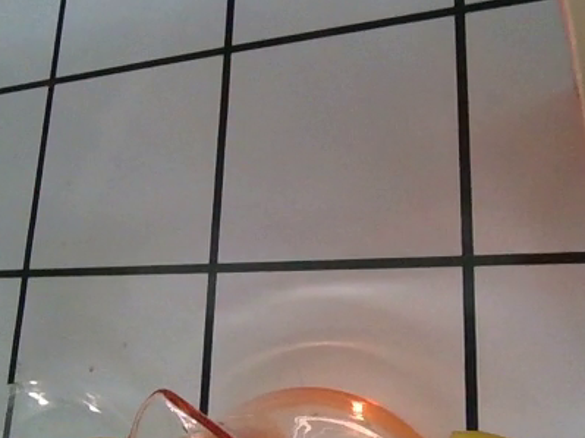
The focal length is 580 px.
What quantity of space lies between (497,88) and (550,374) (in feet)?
0.340

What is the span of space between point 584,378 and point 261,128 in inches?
6.00

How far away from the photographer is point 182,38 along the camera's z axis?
0.275 meters

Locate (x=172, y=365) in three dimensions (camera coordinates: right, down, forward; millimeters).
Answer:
(-49, 60, 232)

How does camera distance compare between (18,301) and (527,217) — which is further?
(18,301)

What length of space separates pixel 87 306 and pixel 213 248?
0.066m

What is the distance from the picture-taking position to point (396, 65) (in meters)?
0.235

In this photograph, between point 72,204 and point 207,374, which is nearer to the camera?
point 207,374

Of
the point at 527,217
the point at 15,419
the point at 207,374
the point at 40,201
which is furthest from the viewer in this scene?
the point at 40,201

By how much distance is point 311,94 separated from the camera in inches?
9.60

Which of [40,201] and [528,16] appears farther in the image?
[40,201]

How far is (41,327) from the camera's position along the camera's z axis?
25.8 centimetres

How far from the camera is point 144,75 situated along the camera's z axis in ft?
0.906

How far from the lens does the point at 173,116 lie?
0.868 feet

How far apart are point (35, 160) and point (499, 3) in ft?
0.726

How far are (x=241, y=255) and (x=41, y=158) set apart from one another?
0.405 feet

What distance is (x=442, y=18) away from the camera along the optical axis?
0.234 metres

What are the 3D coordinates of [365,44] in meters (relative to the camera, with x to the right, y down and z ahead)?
(0.030, -0.071, 0.242)

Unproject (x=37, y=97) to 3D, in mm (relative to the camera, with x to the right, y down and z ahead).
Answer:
(-132, -63, 296)

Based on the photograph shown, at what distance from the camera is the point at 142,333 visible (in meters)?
0.240

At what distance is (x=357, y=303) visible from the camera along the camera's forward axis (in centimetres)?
21.4

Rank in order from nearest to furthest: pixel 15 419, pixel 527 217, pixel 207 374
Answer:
pixel 527 217, pixel 207 374, pixel 15 419

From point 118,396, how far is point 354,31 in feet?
0.594
